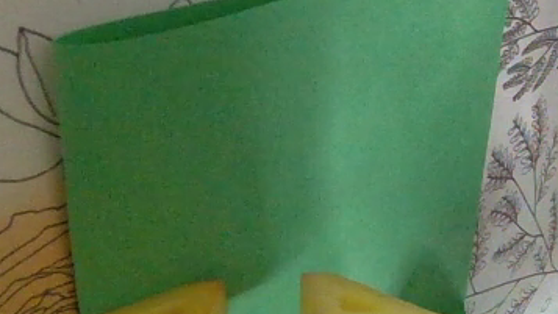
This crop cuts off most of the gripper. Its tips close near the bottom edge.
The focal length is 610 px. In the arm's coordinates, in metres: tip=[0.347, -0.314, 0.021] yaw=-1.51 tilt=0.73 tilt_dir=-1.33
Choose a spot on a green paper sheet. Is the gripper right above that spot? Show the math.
Green paper sheet: pixel (263, 136)
Where the gripper would land: (249, 296)
Offset right in the picture: about 0.002 m
Offset up in the picture: about 0.028 m
Picture right, in the arm's axes = (cos(yaw), sin(yaw)) = (cos(-1.51), sin(-1.51)) = (0.061, -0.998)
Picture up, in the arm's axes = (-sin(yaw), cos(yaw)) = (0.998, 0.061)
Move = offset right * picture right + offset up * picture up = 0.002 * (0.061, -0.998) + 0.028 * (0.998, 0.061) = (0.028, 0.000) m
New position = tip + move = (0.347, -0.314) + (0.028, 0.000) = (0.375, -0.314) m
Length of the move = sqrt(0.028^2 + 0.000^2) = 0.028 m
Lined up (within 0.02 m)? 0.028 >= 0.02, so no
